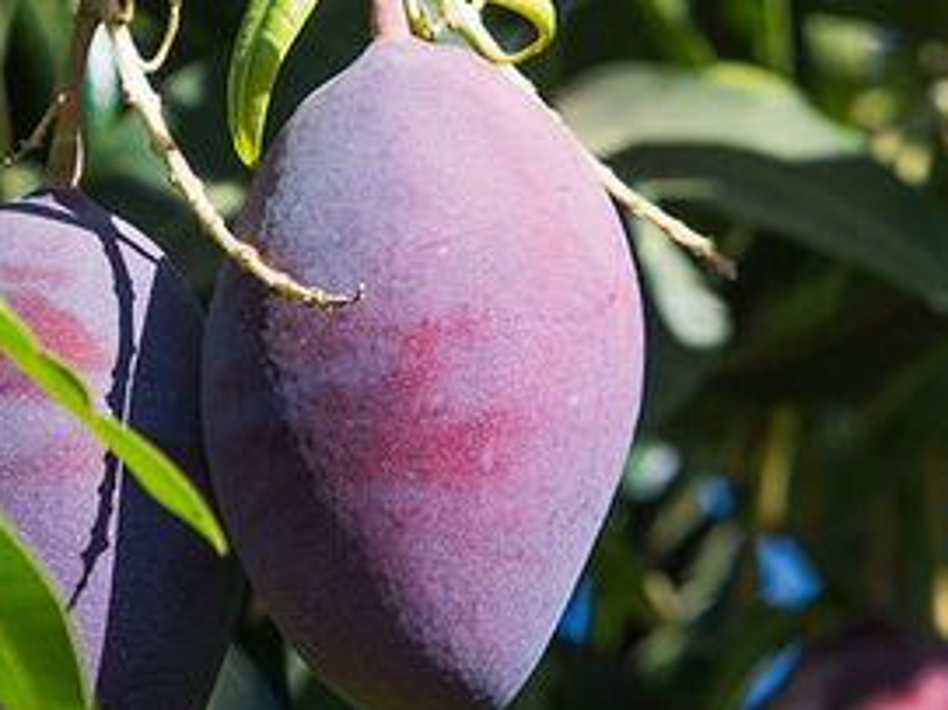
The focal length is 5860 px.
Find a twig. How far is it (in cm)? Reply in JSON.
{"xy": [197, 187], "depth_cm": 93.8}
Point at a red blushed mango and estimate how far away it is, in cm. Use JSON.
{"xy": [54, 515], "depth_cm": 93.1}
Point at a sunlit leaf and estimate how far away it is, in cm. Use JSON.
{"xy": [281, 22], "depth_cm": 97.2}
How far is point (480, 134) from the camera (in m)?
0.950
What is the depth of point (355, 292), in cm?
93.0
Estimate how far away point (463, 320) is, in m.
0.929
